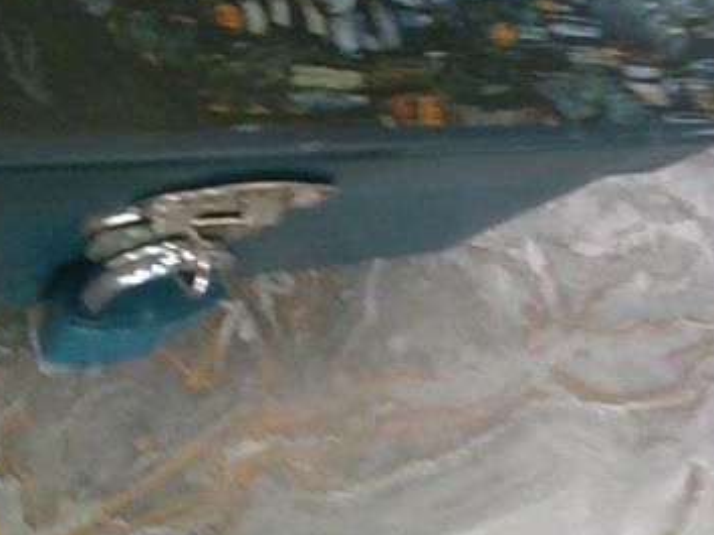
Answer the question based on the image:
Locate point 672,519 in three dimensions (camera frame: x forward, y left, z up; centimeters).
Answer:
(19.3, -7.7, -6.1)

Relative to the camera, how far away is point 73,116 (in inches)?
2.65

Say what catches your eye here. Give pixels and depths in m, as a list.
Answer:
- key [148, 263]: 0.098 m
- padlock [120, 313]: 0.114 m
- table [521, 455]: 0.175 m

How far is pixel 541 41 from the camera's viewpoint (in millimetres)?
98

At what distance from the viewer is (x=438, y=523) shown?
0.529 ft

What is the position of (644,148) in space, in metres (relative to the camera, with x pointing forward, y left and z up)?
(0.105, -0.039, 0.016)

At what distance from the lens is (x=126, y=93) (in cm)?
7.0

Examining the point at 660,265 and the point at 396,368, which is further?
the point at 660,265

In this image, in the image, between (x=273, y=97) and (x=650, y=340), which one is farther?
(x=650, y=340)

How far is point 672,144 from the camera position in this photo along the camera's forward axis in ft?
0.350

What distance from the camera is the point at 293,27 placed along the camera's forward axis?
80 millimetres

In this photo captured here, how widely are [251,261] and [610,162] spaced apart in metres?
0.062

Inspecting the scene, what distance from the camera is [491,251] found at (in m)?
0.185

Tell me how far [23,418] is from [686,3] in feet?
0.400

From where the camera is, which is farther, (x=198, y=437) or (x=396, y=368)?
(x=396, y=368)

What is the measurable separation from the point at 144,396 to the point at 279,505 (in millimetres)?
32

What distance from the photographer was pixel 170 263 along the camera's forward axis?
100mm

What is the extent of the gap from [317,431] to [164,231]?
72 millimetres
